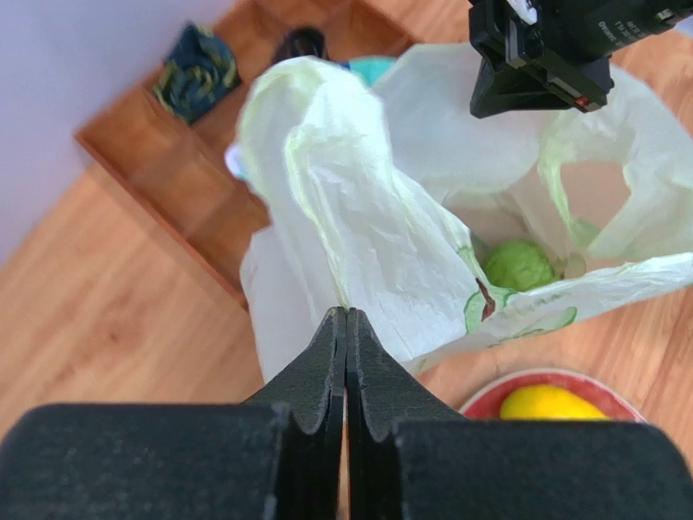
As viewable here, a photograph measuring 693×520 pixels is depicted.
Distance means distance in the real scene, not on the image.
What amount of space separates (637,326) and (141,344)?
50.6cm

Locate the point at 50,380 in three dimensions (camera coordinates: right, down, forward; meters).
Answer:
(-0.292, 0.119, 0.459)

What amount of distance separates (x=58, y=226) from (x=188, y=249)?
6.28 inches

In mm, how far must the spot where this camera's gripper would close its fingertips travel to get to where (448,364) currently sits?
341

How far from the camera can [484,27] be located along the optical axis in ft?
0.801

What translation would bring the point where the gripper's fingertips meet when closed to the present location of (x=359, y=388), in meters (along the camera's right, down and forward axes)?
(0.002, 0.004, -0.062)

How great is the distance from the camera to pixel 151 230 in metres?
0.507

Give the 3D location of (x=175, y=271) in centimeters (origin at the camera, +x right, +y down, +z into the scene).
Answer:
(-18.0, 1.2, 49.3)

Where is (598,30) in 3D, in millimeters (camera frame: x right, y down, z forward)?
(125, -114, 231)

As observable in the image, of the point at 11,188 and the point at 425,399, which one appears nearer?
the point at 425,399

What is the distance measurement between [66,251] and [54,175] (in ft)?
0.270

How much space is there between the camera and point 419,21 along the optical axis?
0.595 m

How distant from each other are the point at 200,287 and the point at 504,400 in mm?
322

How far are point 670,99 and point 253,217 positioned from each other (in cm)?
51.8

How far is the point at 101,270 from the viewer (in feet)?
1.619

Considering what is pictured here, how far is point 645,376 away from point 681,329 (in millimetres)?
66

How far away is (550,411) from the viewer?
1.318 ft

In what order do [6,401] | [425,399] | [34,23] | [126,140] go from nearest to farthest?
[425,399]
[34,23]
[6,401]
[126,140]

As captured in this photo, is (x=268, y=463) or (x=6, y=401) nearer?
(x=268, y=463)

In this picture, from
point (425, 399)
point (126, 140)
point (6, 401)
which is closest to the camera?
point (425, 399)

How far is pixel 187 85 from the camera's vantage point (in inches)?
20.00

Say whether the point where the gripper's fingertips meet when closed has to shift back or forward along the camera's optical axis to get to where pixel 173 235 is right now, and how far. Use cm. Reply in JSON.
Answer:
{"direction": "forward", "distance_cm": 34.1}

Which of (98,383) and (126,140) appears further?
(126,140)

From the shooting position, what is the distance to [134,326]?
47.5 cm

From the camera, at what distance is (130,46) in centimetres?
49.7

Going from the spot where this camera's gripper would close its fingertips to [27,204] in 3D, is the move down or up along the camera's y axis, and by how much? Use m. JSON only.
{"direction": "up", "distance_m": 0.079}

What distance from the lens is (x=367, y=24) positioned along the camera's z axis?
0.568 meters
